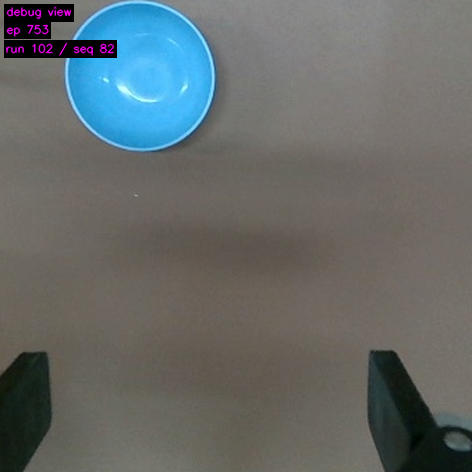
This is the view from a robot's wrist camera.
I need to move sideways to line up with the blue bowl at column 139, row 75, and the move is 9.2 centimetres left.
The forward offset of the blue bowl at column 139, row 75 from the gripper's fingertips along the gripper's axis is 36.8 centimetres.
